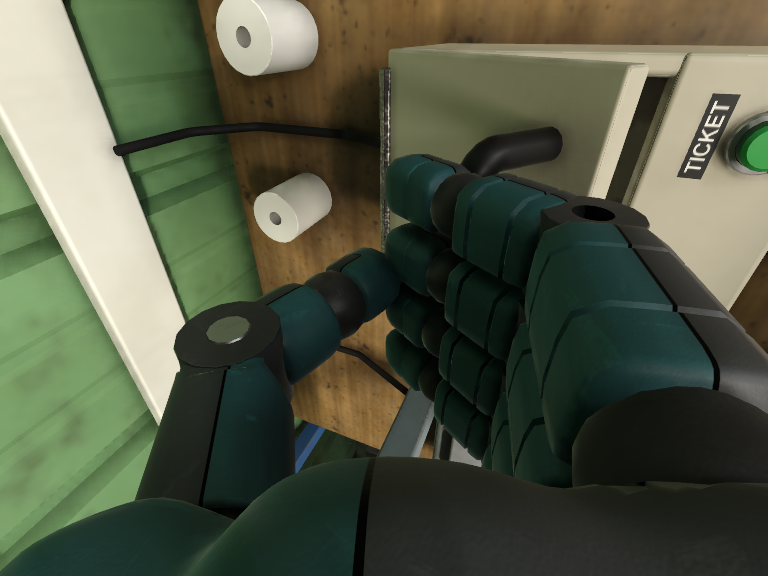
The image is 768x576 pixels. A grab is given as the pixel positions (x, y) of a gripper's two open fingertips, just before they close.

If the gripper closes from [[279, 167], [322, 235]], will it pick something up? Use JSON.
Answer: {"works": true}

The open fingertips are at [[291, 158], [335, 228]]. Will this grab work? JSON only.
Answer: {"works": false, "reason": "slips"}

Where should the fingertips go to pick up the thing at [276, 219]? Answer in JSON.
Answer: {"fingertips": [[271, 177], [310, 237]]}

